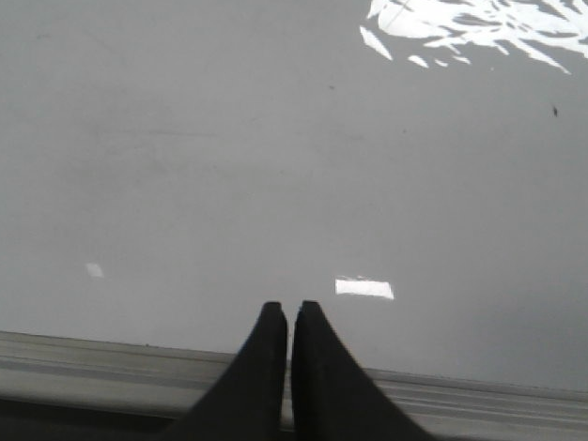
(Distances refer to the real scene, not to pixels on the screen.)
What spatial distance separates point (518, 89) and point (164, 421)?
16.8cm

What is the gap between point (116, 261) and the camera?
0.548 ft

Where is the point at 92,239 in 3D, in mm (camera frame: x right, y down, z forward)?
(-72, 7, 168)

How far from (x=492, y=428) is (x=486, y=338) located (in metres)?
0.029

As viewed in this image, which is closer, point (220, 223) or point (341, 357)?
point (341, 357)

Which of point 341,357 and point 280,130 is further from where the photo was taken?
point 280,130

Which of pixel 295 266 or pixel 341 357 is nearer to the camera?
pixel 341 357

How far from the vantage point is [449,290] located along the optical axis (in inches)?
6.44

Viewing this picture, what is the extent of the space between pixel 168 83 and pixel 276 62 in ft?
0.132

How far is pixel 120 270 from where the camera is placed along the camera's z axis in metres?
0.167

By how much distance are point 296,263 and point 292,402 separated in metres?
0.067

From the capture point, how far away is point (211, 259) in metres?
0.166

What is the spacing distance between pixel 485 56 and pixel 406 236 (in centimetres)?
7.1

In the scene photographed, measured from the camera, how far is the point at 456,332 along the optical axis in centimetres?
16.3

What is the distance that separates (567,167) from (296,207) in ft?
0.315

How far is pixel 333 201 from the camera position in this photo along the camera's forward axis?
0.166 metres

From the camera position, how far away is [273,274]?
0.166m

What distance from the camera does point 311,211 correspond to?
16.6cm

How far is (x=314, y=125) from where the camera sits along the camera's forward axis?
0.547 ft

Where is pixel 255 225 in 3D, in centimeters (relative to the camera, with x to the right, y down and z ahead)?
(-1.4, 0.2, 16.6)

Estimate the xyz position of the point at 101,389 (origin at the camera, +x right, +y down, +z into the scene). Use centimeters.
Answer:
(-6.5, 5.8, 16.1)
